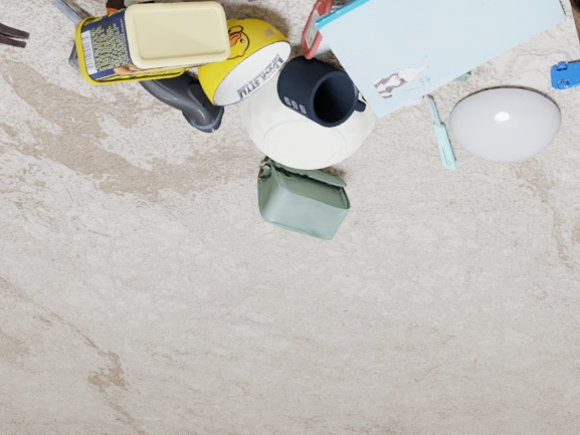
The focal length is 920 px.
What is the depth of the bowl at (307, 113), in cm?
124.4
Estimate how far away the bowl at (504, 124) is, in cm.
123.9
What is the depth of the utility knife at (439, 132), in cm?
127.6
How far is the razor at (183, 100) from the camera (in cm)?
120.6
